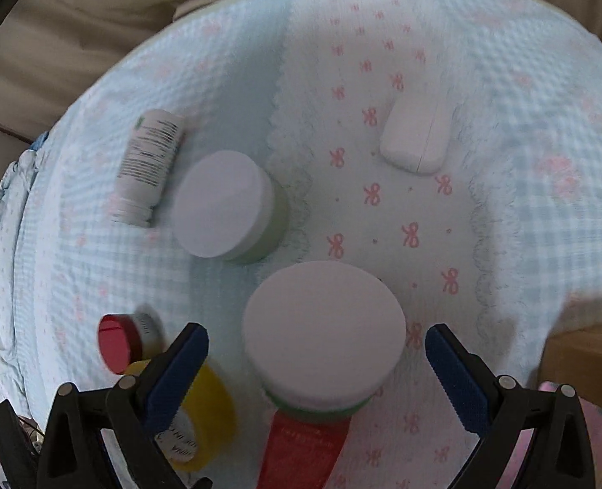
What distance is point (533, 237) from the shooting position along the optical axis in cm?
12.6

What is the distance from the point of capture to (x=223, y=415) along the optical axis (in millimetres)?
159

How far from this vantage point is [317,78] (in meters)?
0.198

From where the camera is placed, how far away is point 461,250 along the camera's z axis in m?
0.147

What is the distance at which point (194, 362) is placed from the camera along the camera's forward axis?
9.3 centimetres

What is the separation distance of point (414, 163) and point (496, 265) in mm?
91

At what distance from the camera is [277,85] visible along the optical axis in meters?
0.210

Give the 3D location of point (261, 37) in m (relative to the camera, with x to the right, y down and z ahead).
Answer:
(-0.051, -0.245, 0.232)

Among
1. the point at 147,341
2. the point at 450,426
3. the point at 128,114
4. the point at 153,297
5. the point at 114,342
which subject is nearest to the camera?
the point at 450,426

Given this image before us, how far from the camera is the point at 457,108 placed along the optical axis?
6.14 inches

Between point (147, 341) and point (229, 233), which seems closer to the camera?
point (229, 233)

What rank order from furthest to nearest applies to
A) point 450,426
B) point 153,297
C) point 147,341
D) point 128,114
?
point 128,114 → point 153,297 → point 147,341 → point 450,426

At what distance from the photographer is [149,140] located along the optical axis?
0.637 ft

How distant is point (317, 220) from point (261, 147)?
0.265 ft

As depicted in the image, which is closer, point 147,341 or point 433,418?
point 433,418

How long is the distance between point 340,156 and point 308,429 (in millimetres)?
179

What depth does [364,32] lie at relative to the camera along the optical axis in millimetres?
192

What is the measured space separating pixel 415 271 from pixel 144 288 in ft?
0.780

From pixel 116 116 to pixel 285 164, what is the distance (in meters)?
0.343

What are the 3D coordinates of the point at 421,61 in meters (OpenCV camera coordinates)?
(0.104, -0.166, 0.170)

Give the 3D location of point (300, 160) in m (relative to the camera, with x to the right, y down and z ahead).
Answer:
(-0.001, -0.063, 0.190)

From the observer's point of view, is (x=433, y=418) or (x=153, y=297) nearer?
(x=433, y=418)

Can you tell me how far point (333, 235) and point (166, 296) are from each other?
157mm
